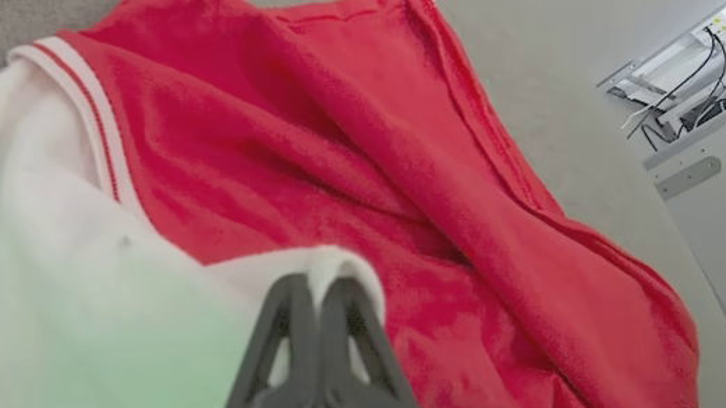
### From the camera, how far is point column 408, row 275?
261 millimetres

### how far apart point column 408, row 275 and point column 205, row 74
104 millimetres

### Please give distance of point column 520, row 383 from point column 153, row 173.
170 millimetres

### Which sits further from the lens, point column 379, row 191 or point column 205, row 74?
Point column 379, row 191

